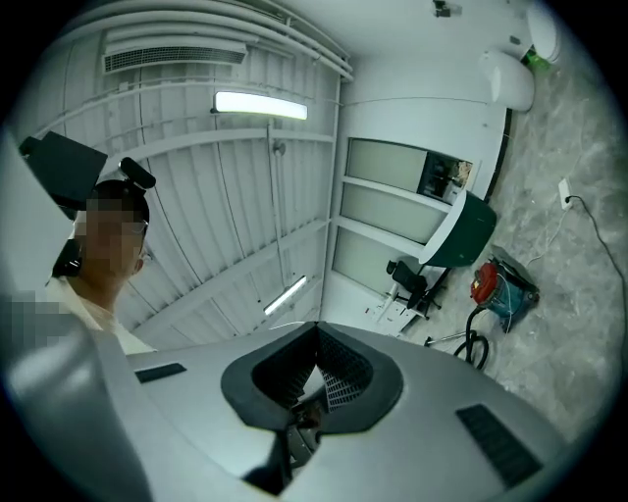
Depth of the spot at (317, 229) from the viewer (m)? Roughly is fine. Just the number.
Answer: 3.1
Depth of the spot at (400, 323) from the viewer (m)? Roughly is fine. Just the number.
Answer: 2.8
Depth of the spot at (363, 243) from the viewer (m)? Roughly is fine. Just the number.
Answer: 3.3
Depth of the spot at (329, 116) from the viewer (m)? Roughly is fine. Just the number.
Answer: 2.1
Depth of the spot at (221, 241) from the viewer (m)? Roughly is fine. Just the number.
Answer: 1.7
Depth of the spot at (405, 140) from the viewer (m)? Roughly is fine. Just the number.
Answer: 1.7
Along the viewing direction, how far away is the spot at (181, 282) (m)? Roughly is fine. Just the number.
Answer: 1.4
